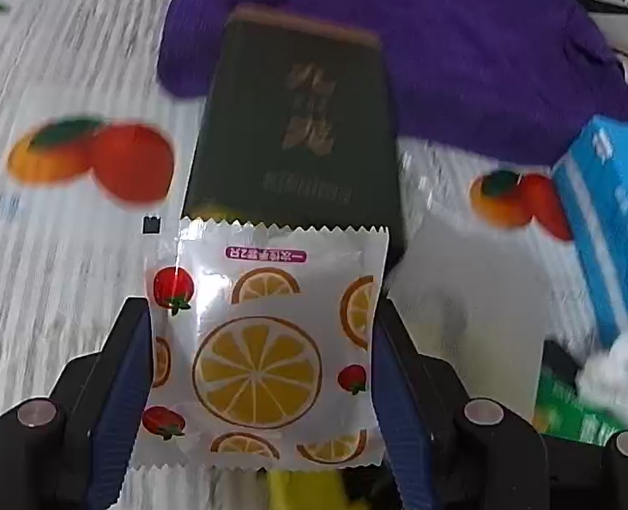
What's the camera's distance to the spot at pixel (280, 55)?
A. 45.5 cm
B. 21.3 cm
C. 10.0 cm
B.
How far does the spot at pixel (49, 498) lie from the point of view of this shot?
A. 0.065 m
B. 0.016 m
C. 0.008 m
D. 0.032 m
A.
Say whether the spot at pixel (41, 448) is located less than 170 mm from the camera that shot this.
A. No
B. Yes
B.
